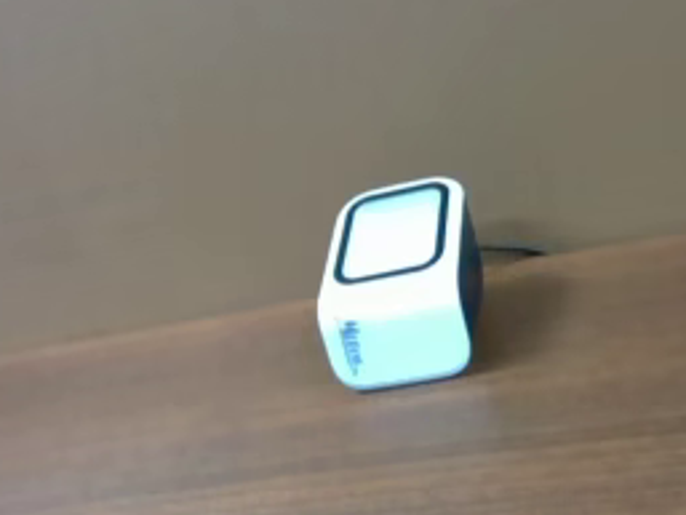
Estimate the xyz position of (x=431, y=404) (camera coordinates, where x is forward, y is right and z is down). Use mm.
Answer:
(496, 52, 84)

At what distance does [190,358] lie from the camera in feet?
2.235

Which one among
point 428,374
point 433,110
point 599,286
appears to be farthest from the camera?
point 433,110

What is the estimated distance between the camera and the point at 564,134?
58.2cm

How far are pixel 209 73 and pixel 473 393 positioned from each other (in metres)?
0.308

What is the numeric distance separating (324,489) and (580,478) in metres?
0.138

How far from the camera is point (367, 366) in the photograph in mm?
524

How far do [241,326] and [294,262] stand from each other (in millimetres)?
65

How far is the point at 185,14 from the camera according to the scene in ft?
2.071

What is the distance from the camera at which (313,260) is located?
69.1 centimetres

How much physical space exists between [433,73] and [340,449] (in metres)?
0.263

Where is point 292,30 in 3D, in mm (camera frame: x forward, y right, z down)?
(611, -31, -154)

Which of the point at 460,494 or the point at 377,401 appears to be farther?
the point at 377,401

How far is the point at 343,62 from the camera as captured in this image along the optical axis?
0.611 meters

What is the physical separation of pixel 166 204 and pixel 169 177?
0.075ft

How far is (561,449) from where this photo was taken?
1.351ft

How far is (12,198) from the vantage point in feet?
2.459

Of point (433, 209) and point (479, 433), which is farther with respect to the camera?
point (433, 209)

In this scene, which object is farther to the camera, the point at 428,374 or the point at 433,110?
the point at 433,110

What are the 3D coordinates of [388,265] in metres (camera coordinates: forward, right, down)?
(0.527, 0.029, 0.005)

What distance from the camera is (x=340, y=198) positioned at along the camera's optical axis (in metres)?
0.659

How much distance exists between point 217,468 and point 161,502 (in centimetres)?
3.5

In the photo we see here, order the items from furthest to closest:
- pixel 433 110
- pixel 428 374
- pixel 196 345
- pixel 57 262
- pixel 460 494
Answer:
pixel 57 262
pixel 196 345
pixel 433 110
pixel 428 374
pixel 460 494
